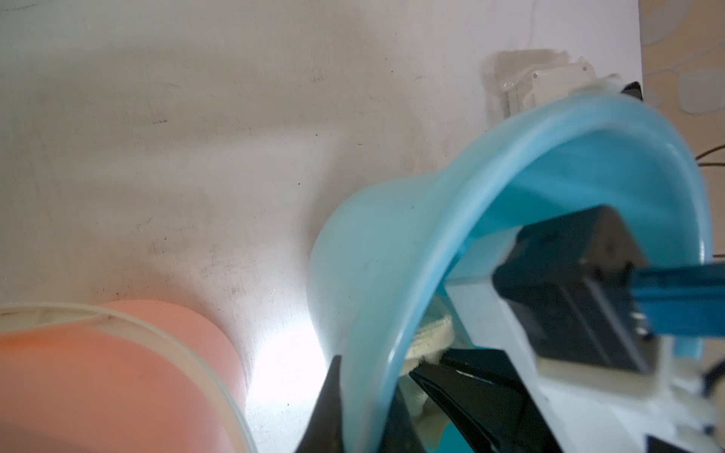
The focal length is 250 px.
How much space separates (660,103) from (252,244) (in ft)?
2.028

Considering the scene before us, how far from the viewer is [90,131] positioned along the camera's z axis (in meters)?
0.204

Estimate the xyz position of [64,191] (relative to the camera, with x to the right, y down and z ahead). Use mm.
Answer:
(-236, -26, 201)

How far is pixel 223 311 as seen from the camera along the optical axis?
0.779 ft

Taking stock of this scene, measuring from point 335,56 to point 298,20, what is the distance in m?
0.044

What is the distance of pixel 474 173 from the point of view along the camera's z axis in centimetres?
6.3

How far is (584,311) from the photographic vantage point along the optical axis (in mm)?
64

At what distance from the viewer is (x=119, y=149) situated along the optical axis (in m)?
0.210

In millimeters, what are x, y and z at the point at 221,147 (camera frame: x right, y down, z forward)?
(-128, -67, 231)

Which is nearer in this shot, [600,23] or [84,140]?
[84,140]

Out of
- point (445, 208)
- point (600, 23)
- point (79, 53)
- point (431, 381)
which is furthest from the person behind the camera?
point (600, 23)

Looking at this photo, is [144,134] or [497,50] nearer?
[144,134]

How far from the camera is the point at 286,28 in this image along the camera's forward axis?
0.241 metres

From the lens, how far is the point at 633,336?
6.1 centimetres

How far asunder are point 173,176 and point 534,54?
429 millimetres

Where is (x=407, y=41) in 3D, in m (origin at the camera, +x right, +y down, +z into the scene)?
(0.050, -0.187, 0.274)

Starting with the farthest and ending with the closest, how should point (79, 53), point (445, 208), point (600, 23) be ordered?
1. point (600, 23)
2. point (79, 53)
3. point (445, 208)

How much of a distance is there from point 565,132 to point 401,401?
0.082 meters

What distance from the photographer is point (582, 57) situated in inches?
13.38

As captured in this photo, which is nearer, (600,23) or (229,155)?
(229,155)

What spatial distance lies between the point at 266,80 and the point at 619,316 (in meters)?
0.277

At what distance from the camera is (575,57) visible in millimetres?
338

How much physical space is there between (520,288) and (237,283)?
236mm
